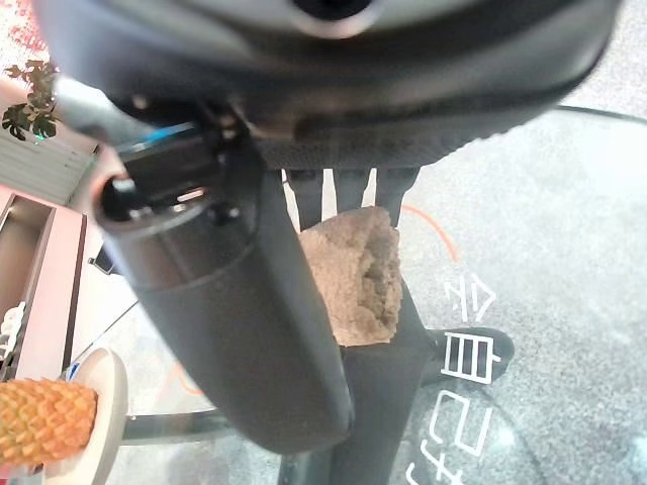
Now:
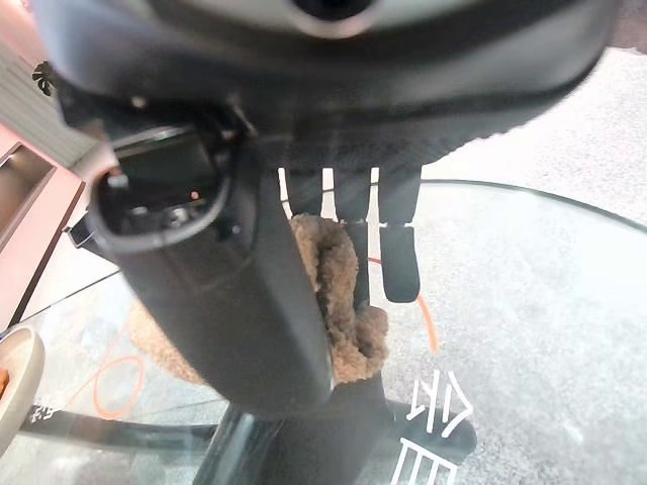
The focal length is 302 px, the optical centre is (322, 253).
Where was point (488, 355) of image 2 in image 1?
[510, 270]
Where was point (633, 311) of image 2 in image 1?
[638, 195]
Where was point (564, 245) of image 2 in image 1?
[562, 149]
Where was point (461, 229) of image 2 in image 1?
[460, 161]
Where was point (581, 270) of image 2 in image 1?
[582, 169]
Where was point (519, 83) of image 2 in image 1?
on the gripper
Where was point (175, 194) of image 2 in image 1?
on the gripper
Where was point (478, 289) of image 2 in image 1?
[488, 213]
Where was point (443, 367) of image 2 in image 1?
[470, 292]
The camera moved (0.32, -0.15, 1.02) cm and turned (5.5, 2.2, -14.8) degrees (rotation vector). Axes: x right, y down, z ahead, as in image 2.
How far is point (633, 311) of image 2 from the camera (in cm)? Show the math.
Match in image 1: (638, 195)
Lens distortion: small
With the camera's turn undone = (638, 195) rotated by (-5.5, -2.2, 14.8) degrees = (615, 303)
Disparity in x = 615 − 633 = -18 px
Pixels from centre = 615 − 322 = 293 px
Depth = (focal length × move right − pixels from centre × move ahead) / disparity = (302 × 0.32 − 293 × 1.02) / (-18) = (96.64 − 298.86) / (-18) = -202.22 / (-18) = 11.2 cm
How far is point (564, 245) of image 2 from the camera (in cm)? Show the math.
Match in image 1: (562, 149)
Lens distortion: small
With the camera's turn undone = (562, 149) rotated by (-5.5, -2.2, 14.8) degrees = (554, 242)
Disparity in x = 554 − 564 = -10 px
Pixels from centre = 554 − 322 = 232 px
Depth = (focal length × move right − pixels from centre × move ahead) / disparity = (302 × 0.32 − 232 × 1.02) / (-10) = (96.64 − 236.64) / (-10) = -140 / (-10) = 14.0 cm
